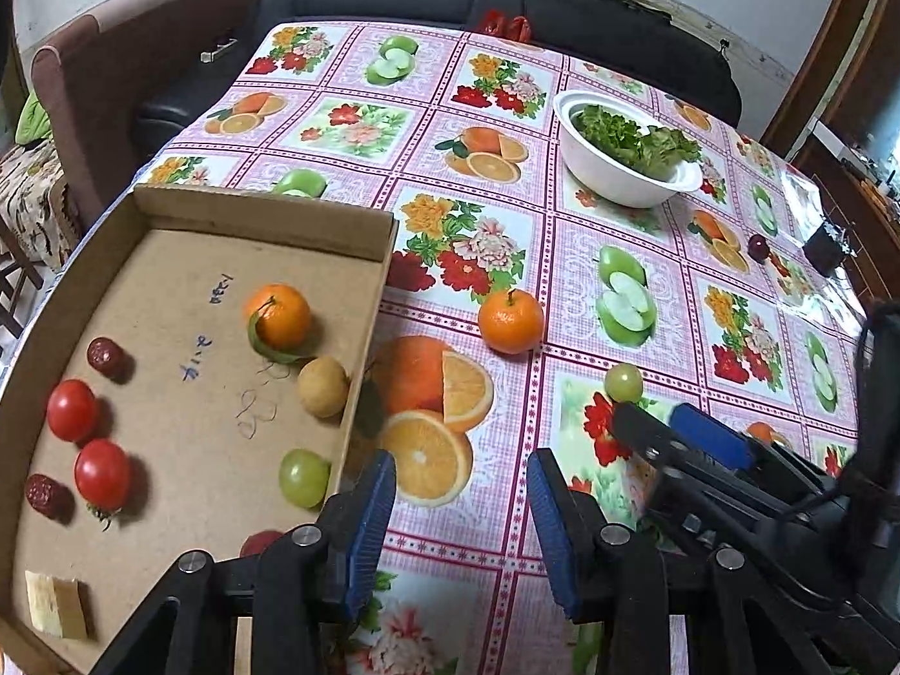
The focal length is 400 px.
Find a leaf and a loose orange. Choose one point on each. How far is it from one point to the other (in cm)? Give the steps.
Leaf: at (256, 339), depth ≈ 17.0 cm
Loose orange: at (511, 320), depth ≈ 20.1 cm
Gap across the image ≈ 12.2 cm
Depth gap = 20.1 - 17.0 = 3.1 cm
Total distance = √(gap across the image² + depth gap²) = √(12.2² + 3.1²) = 12.6 cm
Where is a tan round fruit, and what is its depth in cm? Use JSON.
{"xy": [322, 386], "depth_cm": 16.9}
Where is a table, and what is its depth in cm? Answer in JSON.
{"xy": [609, 269], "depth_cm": 26.9}
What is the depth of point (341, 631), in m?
0.136
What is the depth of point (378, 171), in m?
0.282
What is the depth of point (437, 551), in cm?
16.3
